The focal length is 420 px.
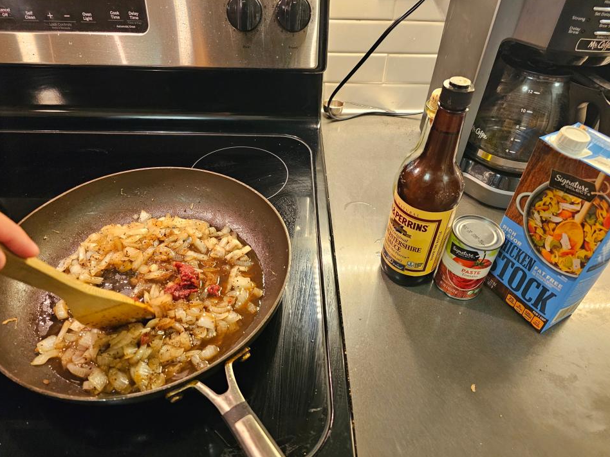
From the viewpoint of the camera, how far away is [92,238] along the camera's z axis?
0.77 meters

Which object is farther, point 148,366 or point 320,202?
point 320,202

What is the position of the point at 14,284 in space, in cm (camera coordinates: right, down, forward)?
(-47, 9, 68)

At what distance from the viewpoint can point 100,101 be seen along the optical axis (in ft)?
3.26

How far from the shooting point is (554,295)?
0.59 m

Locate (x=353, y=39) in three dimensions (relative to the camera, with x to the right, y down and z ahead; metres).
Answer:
(0.12, -0.48, 1.06)

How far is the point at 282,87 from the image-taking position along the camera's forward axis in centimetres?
96

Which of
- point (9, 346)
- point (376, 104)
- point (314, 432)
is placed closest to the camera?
point (314, 432)

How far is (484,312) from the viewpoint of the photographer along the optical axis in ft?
2.16

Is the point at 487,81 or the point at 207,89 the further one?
the point at 207,89

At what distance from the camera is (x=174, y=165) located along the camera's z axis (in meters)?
0.92

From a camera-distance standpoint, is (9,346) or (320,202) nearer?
(9,346)

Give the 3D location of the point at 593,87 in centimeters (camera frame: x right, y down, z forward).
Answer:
(46, -23, 66)

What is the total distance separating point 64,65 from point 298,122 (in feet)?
1.69

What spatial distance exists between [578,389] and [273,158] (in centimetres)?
69

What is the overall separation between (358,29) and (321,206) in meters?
0.52

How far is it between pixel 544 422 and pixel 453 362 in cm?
13

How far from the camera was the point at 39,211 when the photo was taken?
76 cm

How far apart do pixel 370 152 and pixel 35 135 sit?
0.79m

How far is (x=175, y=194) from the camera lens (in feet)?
2.81

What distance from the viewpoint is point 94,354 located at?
22.7 inches

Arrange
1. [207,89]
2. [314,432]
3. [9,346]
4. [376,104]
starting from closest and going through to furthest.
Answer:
[314,432], [9,346], [207,89], [376,104]

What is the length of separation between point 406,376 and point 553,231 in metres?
0.28
